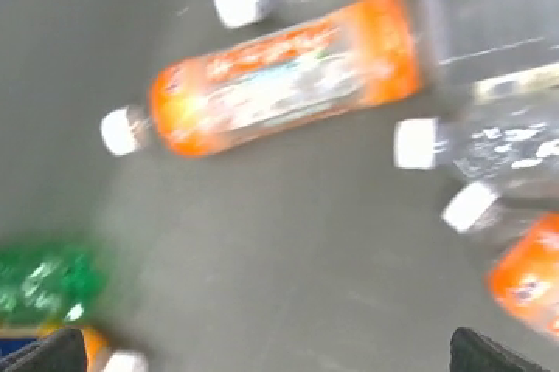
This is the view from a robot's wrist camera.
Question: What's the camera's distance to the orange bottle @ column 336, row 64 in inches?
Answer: Its depth is about 14.4 in.

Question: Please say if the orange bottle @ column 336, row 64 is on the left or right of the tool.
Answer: Right for the orange bottle @ column 336, row 64.

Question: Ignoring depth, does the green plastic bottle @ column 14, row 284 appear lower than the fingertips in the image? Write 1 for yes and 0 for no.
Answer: 0.

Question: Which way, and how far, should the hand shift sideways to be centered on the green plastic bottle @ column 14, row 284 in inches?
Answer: 7.3 in left, approximately.

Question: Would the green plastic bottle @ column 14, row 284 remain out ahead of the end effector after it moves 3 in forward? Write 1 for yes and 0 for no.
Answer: 1

